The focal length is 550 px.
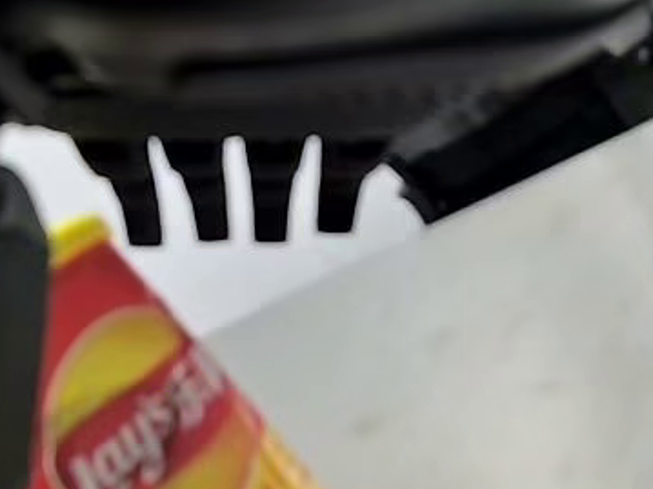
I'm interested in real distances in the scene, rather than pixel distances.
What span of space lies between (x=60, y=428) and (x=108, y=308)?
0.02 m

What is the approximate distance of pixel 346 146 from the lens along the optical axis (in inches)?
4.59

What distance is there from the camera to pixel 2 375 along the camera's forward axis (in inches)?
2.41

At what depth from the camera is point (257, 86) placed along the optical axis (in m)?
0.06

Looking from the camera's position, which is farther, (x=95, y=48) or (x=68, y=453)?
(x=68, y=453)

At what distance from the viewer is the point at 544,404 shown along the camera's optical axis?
0.29 metres

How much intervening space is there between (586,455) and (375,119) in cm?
23.1

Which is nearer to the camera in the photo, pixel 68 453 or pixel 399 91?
pixel 399 91

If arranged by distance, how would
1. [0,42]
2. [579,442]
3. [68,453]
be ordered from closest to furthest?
1. [0,42]
2. [68,453]
3. [579,442]

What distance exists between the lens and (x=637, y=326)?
28.8 cm

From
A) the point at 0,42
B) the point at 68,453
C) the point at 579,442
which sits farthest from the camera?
the point at 579,442

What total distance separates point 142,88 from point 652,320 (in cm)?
28.9

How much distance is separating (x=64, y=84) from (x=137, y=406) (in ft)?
0.21

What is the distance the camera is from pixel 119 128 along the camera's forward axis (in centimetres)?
7.2

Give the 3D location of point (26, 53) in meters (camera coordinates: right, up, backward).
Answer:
(-0.031, 0.020, -0.053)

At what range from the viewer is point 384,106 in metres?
0.07

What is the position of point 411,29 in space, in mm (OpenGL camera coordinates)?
(8, 21, -55)

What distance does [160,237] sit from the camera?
0.13 metres

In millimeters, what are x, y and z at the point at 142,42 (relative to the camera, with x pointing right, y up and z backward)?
(-18, 20, -53)

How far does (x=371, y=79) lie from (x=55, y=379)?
0.08 meters

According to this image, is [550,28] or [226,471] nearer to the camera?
[550,28]

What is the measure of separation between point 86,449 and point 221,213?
0.213ft

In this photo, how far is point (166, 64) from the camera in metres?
0.06
